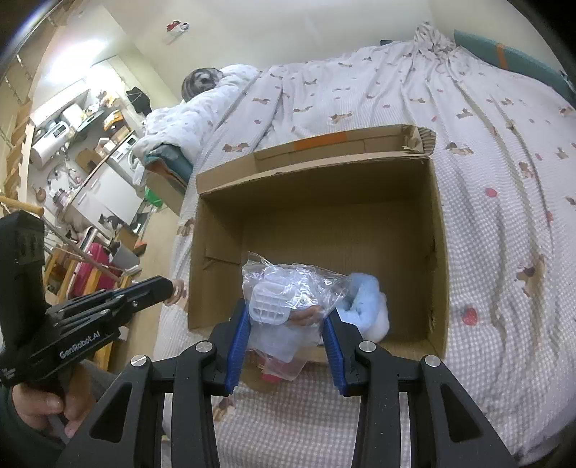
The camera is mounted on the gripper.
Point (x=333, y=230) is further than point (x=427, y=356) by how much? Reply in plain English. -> Point (x=333, y=230) sits 0.231 meters further back.
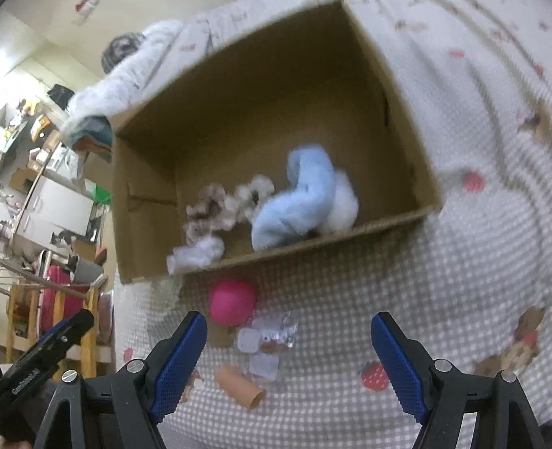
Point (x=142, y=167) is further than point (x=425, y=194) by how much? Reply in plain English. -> Point (x=142, y=167) sits 0.142 meters further back.
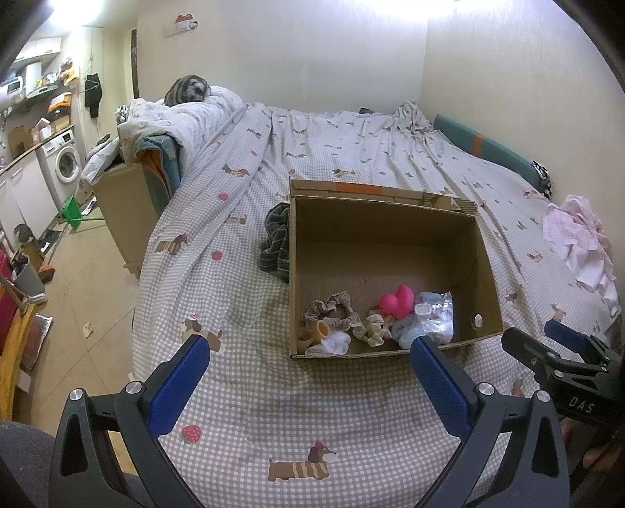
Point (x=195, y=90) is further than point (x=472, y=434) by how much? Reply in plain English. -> Point (x=195, y=90) sits 0.688 meters further back.
